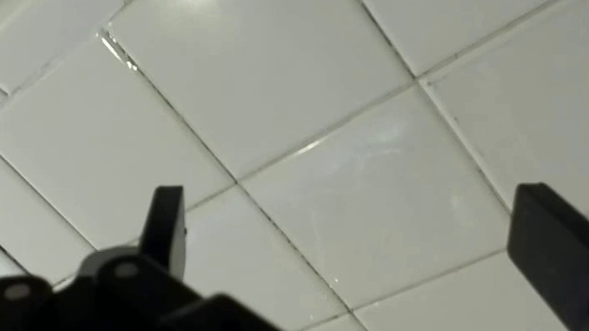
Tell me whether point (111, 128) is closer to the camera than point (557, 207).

No

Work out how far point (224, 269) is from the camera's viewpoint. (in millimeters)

~375 mm

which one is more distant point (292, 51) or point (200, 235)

Point (200, 235)

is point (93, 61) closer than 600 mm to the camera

Yes

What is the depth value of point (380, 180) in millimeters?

~325 mm

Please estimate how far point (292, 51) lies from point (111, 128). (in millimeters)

~111 mm

